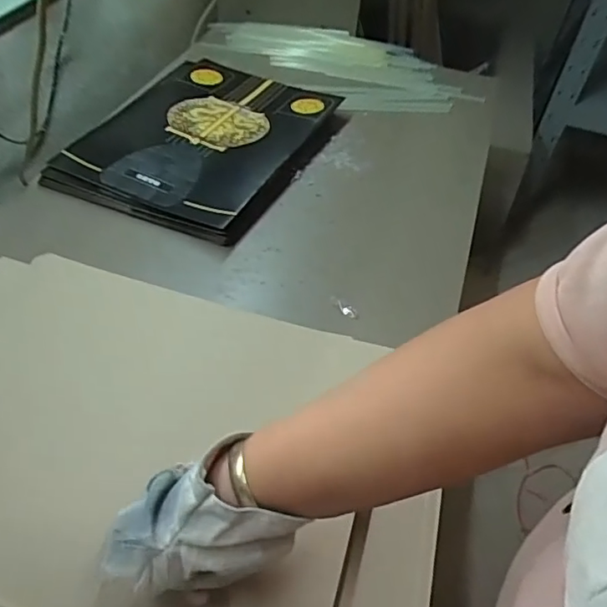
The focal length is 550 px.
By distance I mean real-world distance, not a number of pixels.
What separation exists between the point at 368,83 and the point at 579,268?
890mm

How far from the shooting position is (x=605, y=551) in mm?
178

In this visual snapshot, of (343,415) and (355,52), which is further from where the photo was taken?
(355,52)

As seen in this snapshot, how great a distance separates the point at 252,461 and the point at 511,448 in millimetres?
151

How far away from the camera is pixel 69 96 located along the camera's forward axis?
1004 mm

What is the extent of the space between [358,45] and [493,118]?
0.310 metres

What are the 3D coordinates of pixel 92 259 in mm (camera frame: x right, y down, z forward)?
(-264, -55, 694)

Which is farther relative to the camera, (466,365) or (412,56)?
(412,56)

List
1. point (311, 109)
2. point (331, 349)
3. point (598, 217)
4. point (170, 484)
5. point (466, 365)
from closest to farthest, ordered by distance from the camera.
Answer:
1. point (466, 365)
2. point (170, 484)
3. point (331, 349)
4. point (311, 109)
5. point (598, 217)

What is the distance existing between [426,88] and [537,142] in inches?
34.94

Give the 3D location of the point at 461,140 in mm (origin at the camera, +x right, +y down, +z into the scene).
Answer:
(299, -307, 1049)

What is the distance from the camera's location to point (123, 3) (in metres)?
1.030

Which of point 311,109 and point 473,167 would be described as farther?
point 473,167

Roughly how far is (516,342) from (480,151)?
0.859 m

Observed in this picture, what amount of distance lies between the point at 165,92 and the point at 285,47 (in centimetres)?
31.4

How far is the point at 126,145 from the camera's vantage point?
88.5cm

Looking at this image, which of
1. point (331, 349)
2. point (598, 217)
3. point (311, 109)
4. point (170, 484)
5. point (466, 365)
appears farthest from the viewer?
point (598, 217)

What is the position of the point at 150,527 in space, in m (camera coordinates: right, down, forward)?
(-0.092, 0.135, 0.333)

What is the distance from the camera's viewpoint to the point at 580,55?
161.3 cm

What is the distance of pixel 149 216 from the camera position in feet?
2.370

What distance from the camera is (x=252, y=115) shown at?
893 mm

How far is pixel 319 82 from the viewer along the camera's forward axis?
1036 mm

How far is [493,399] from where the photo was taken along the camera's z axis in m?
0.305
